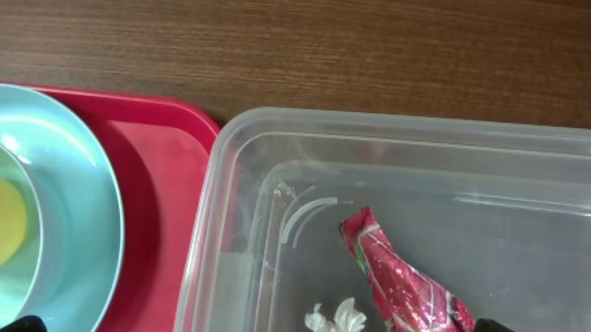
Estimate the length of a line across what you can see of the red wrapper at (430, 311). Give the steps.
True span ~ 3.6 cm
Opposite edges: (388, 327), (457, 301)
Span in pixels = sqrt((457 - 388)**2 + (327 - 301)**2) = 74 px
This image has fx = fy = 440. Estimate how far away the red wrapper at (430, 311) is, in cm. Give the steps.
Distance = focal length * true span / span in pixels = 440 * 3.6 / 74 = 21.4 cm
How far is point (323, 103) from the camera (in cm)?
25.6
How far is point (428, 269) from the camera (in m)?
0.231
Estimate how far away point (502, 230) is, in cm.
22.9
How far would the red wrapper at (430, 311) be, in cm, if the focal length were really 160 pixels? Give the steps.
Distance = focal length * true span / span in pixels = 160 * 3.6 / 74 = 7.8 cm
